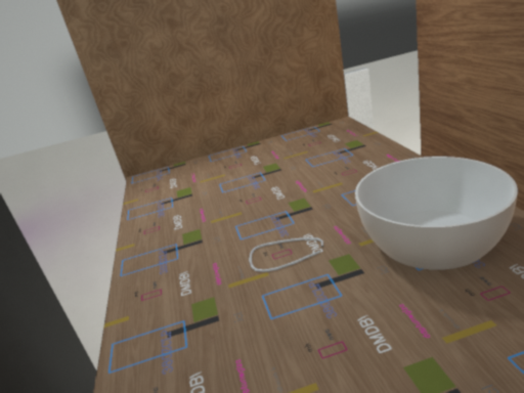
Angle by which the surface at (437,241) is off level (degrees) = 83
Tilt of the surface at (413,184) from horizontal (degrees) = 73
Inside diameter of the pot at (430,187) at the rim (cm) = 17
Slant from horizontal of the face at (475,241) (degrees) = 80
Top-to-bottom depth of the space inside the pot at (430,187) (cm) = 7
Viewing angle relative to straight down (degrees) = 64
